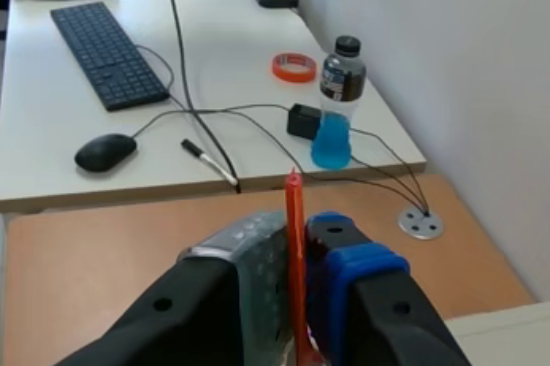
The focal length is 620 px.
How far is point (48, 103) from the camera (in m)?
1.066
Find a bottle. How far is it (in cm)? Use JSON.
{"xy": [343, 75], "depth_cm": 94.2}
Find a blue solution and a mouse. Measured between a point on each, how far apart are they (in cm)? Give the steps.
Blue solution: at (332, 149), depth ≈ 104.6 cm
Mouse: at (100, 154), depth ≈ 95.3 cm
Gap in the image plane ≈ 35.3 cm
Depth gap = 104.6 - 95.3 = 9.3 cm
Total distance = √(gap in the image plane² + depth gap²) = √(35.3² + 9.3²) = 36.5 cm
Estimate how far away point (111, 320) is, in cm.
76.4
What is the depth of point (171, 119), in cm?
108.6
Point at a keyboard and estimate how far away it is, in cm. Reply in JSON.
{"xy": [124, 83], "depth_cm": 112.4}
